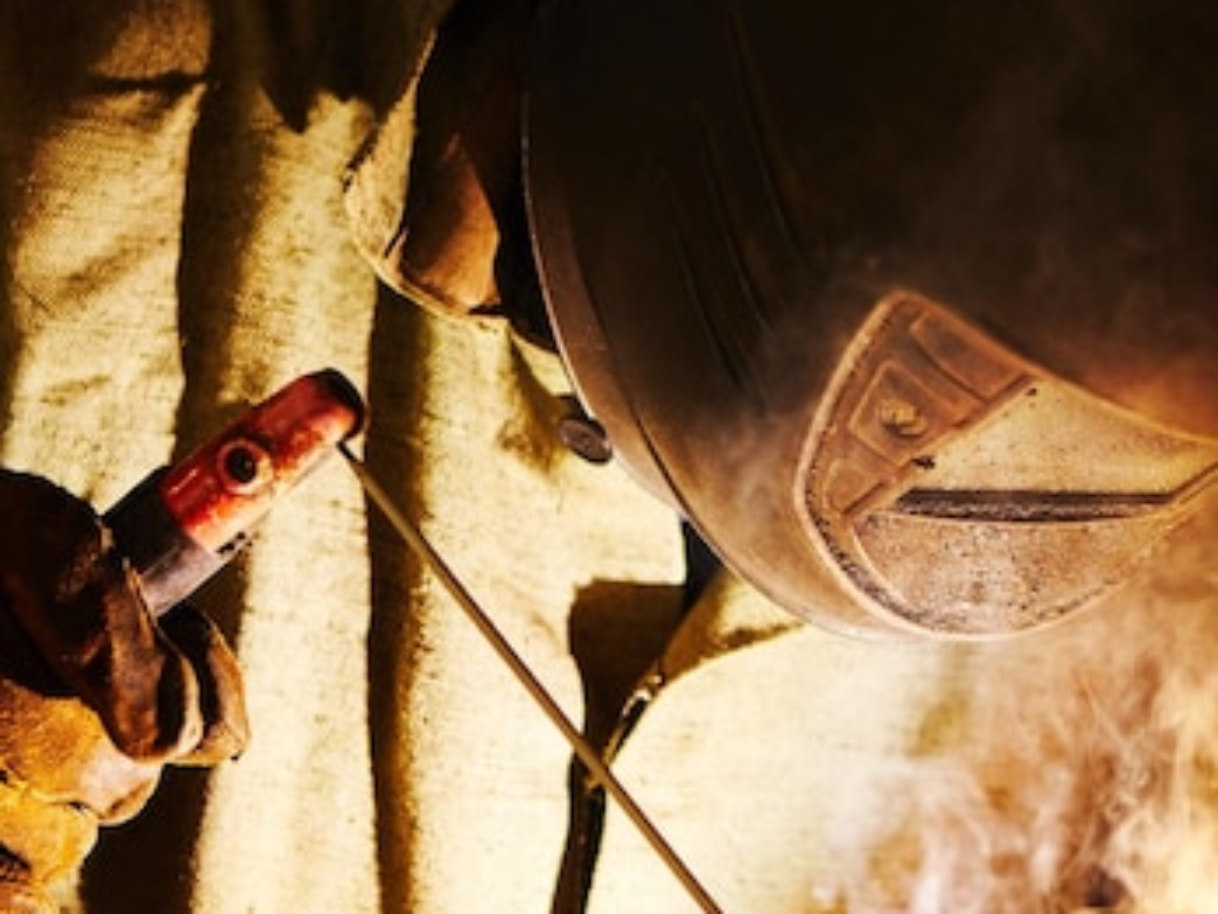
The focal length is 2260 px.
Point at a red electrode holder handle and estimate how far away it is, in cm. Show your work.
Location: (229, 485)
Edge pixels: (134, 565), (351, 383)
Apparent size = sqrt((351 - 134)**2 + (565 - 383)**2) = 283 px
Actual size ~ 8.5 cm
Depth = focal length * actual size / apparent size = 2260 * 8.5 / 283 = 67.9 cm
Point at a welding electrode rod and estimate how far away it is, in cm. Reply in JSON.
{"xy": [568, 730], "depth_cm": 75.9}
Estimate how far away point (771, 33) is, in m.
0.646
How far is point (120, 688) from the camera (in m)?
0.662
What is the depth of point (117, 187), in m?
0.812
